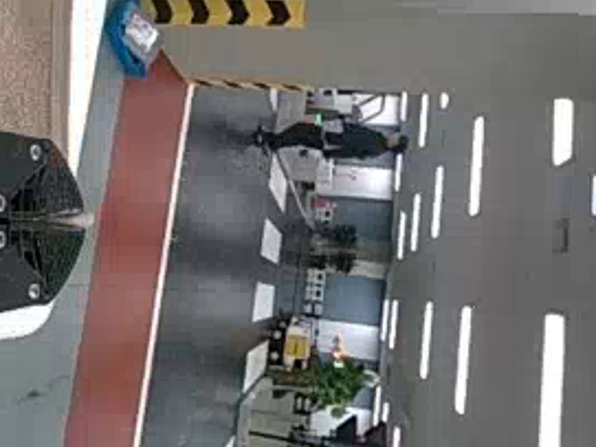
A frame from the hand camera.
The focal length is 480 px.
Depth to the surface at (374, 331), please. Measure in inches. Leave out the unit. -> 553.4
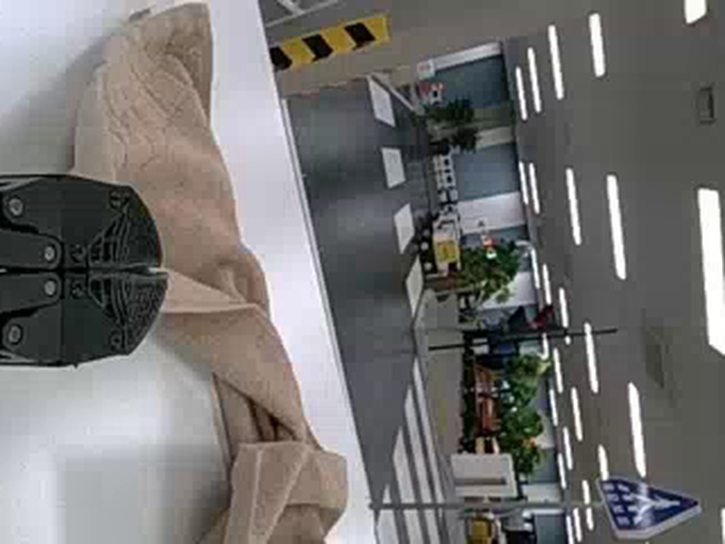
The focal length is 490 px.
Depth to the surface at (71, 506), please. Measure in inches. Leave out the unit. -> 9.9
